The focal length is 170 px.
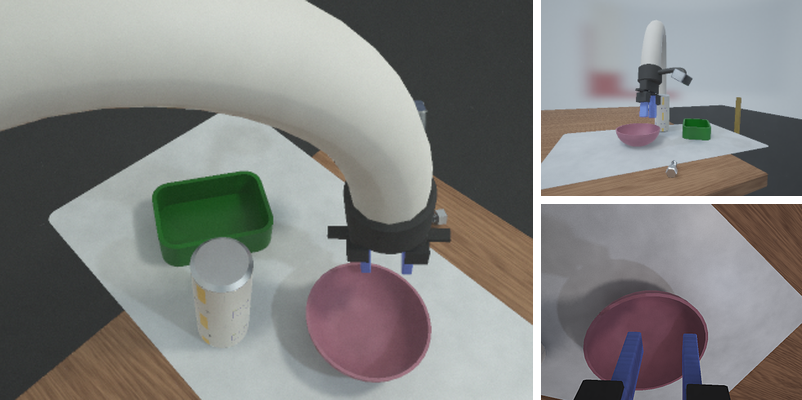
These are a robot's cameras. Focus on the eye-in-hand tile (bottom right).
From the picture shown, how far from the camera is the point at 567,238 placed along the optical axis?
151 millimetres

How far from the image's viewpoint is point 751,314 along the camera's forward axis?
23.8 cm

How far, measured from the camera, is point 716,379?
0.291 metres

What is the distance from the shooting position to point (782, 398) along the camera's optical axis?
36.7cm

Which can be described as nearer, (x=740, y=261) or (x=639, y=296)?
(x=639, y=296)

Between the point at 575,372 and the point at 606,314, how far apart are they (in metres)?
0.113

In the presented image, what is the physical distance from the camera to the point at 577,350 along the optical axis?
0.210 metres

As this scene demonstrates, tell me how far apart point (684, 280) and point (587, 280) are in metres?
0.105

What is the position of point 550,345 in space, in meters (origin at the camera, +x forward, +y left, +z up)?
(0.199, 0.141, -0.049)

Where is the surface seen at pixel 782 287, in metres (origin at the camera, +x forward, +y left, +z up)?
(0.227, -0.152, 0.020)

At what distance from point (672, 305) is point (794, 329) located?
0.709 ft

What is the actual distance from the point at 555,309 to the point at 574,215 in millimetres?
100

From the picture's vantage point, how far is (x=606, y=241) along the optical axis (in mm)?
158

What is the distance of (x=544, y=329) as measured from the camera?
189 millimetres

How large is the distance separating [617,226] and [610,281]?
57mm

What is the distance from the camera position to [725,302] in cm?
21.9

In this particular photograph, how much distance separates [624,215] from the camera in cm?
15.1

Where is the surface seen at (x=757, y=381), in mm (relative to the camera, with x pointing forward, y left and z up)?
(320, -160, -147)
